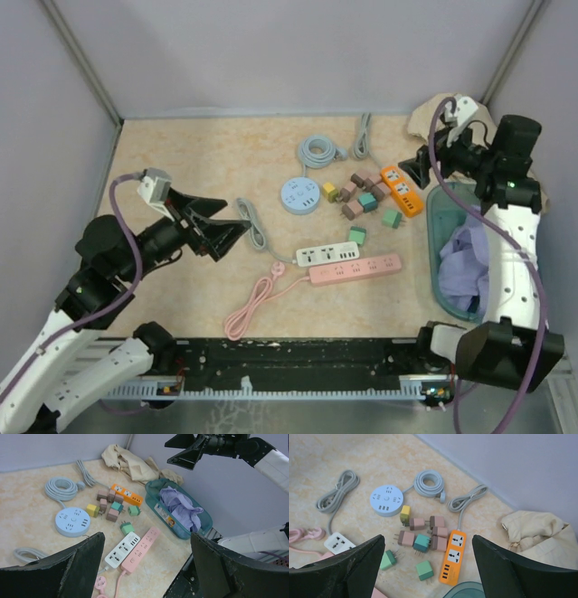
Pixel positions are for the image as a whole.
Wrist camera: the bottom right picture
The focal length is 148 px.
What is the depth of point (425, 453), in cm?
63.2
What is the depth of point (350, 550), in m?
0.099
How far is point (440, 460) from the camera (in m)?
0.627
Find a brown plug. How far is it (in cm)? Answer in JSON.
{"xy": [439, 543], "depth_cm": 43.7}
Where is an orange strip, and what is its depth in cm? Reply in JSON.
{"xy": [452, 557], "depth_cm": 42.7}
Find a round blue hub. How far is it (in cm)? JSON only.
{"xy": [386, 500], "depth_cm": 48.2}
